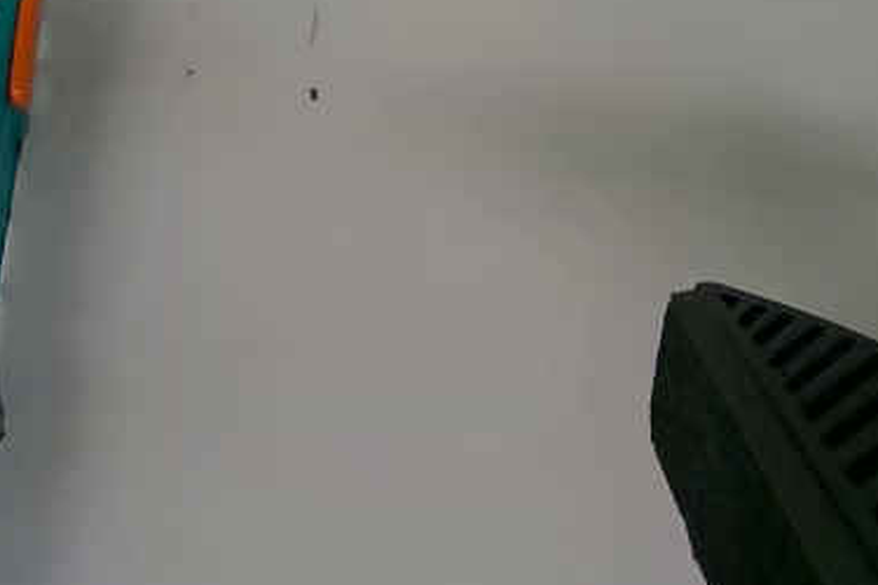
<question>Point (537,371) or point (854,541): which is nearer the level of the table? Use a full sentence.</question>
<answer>Of point (537,371) and point (854,541), point (537,371) is lower.</answer>
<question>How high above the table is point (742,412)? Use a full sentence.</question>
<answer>Relative to the table, the height of point (742,412) is 12.2 in.</answer>
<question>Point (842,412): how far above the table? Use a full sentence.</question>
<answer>Relative to the table, the height of point (842,412) is 12.3 in.</answer>
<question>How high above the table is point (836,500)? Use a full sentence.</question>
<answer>Measured up from the table, point (836,500) is at 12.5 in.</answer>
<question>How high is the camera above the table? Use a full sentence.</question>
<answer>The camera is 15.5 in above the table.</answer>
